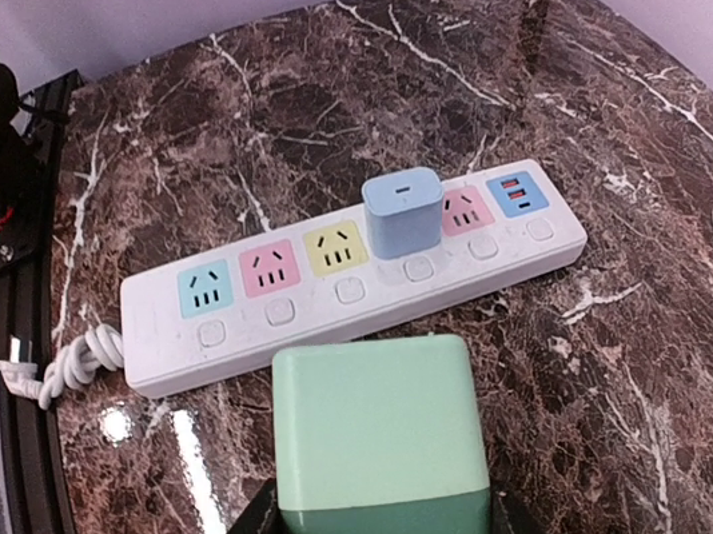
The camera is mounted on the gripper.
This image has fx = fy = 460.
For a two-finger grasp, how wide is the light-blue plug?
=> 4.1 cm
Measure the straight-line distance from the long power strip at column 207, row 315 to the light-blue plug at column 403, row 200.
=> 13.1 cm
